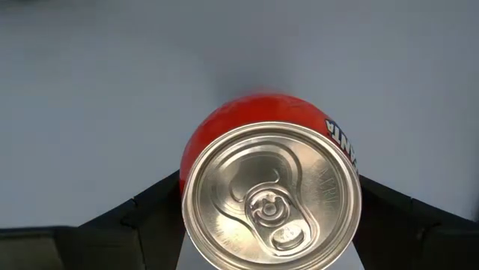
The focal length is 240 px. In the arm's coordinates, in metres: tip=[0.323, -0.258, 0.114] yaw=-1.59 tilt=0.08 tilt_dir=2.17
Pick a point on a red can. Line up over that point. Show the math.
Red can: at (270, 150)
Spot straight below the gripper: (264, 180)
Gap right in the picture ≈ 0.000 m
Gap up in the picture ≈ 0.027 m
Picture right, in the arm's axes = (cos(yaw), sin(yaw)) = (cos(-1.59), sin(-1.59)) = (-0.019, -1.000)
Picture up, in the arm's axes = (-sin(yaw), cos(yaw)) = (1.000, -0.019)
Move = gap right · picture right + gap up · picture up = 0.000 · (-0.019, -1.000) + 0.027 · (1.000, -0.019) = (0.027, -0.001) m
Target = tip + move = (0.323, -0.258) + (0.027, -0.001) = (0.350, -0.259) m
Length of the move = √(0.027² + (-0.001)²) = 0.027 m
Already lined up (within 0.02 m)? 0.027 ≥ 0.02, so no
